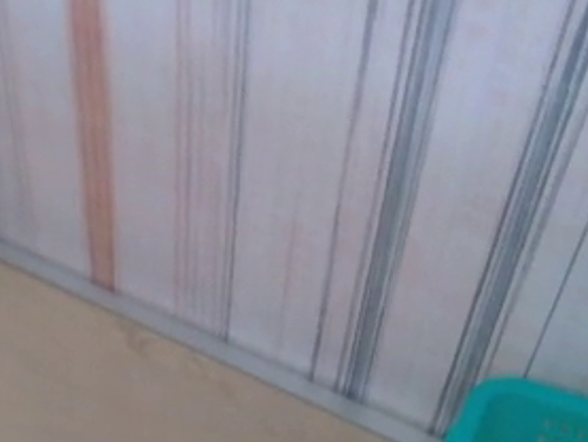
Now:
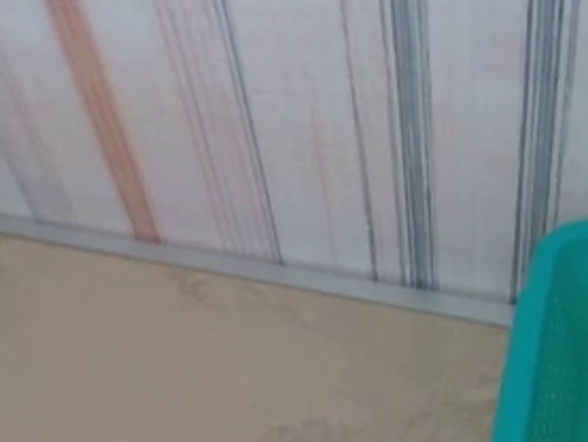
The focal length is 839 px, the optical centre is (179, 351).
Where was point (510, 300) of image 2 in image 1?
[429, 430]
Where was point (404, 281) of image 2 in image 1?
[336, 388]
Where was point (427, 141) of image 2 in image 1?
[393, 268]
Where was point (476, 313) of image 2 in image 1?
[396, 434]
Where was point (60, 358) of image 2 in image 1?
out of view
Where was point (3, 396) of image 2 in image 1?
out of view
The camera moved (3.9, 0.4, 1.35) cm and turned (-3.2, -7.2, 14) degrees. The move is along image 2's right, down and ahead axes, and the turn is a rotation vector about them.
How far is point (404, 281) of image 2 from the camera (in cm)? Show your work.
Match in image 1: (336, 388)
Lens distortion: small
Without the rotation = (336, 388) rotated by (3.2, 7.2, -14) degrees = (446, 288)
Shift in x = 446 - 404 = 42 px
Pixels from centre = 446 - 179 = 267 px
Depth = (focal length * move right - pixels from centre * move ahead) / shift = (839 * 3.9 - 267 * 1.35) / 42 = (3272.1 - 360.45) / 42 = 2911.65 / 42 = 69.3 cm
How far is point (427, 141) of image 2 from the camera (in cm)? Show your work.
Match in image 1: (393, 268)
Lens distortion: small
Without the rotation = (393, 268) rotated by (3.2, 7.2, -14) degrees = (477, 151)
Shift in x = 477 - 427 = 50 px
Pixels from centre = 477 - 179 = 298 px
Depth = (focal length * move right - pixels from centre * move ahead) / shift = (839 * 3.9 - 298 * 1.35) / 50 = (3272.1 - 402.3) / 50 = 2869.8 / 50 = 57.4 cm
